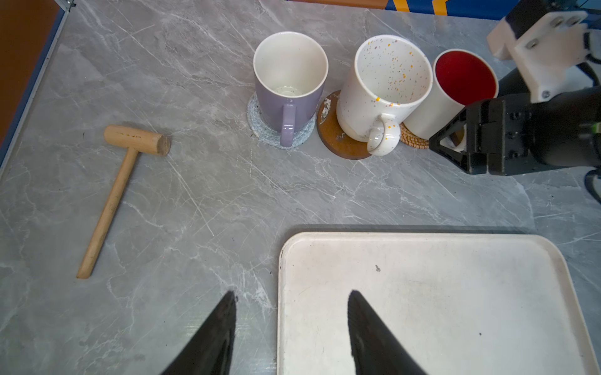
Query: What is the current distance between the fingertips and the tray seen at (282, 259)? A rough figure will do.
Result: Around 172 mm
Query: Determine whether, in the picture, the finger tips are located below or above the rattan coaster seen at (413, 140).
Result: Below
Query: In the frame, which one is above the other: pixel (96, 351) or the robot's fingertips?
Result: The robot's fingertips
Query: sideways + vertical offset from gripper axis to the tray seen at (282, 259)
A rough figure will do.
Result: Left by 15 mm; down by 109 mm
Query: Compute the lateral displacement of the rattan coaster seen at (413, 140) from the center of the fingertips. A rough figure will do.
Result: Right by 185 mm
